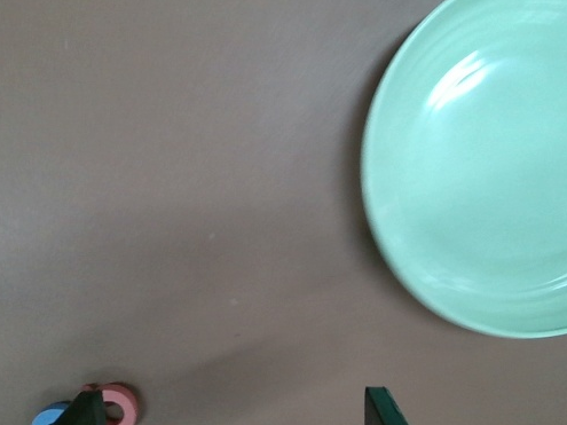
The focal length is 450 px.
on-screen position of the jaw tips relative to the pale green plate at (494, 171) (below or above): Below.
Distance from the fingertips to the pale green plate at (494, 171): 20 cm.
